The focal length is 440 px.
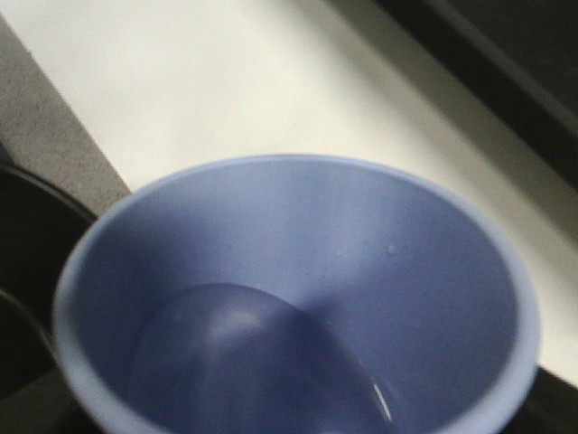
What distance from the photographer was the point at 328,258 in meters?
0.135

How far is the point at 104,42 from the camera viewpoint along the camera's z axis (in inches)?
18.97

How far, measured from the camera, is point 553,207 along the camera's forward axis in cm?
29.8

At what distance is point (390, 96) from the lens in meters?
0.340

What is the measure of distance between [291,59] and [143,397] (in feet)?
1.113

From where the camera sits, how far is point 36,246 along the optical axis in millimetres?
239

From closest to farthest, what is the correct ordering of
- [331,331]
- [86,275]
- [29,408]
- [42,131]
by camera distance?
1. [29,408]
2. [86,275]
3. [331,331]
4. [42,131]

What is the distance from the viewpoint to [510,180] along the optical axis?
30.7cm

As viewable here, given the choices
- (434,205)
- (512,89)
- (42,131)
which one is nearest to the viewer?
(434,205)

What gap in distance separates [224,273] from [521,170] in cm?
25.2

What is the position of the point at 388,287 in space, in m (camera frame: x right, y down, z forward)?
(0.027, 0.022, 0.125)

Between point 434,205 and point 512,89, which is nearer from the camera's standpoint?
point 434,205

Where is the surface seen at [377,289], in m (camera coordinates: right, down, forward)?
(0.024, 0.024, 0.128)

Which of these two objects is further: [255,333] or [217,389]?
[255,333]

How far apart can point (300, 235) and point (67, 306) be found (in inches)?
2.94

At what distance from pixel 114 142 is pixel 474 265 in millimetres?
467

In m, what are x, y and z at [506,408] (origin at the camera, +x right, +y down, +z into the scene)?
(0.029, 0.027, 0.061)

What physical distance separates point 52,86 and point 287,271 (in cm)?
50.9

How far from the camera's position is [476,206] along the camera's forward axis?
12.60 inches

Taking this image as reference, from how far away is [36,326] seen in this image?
0.256m

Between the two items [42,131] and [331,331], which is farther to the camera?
[42,131]

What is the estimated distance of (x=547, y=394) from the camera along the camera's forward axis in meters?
0.067

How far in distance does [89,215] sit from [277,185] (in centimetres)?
14.0
